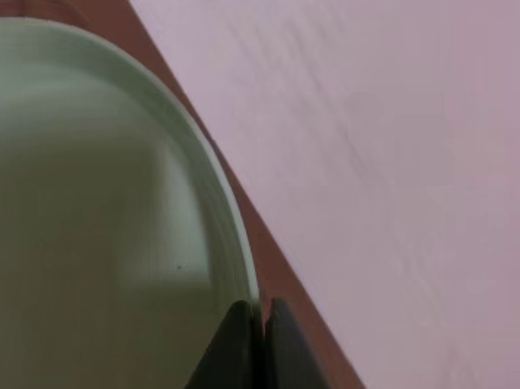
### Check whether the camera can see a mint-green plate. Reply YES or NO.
YES

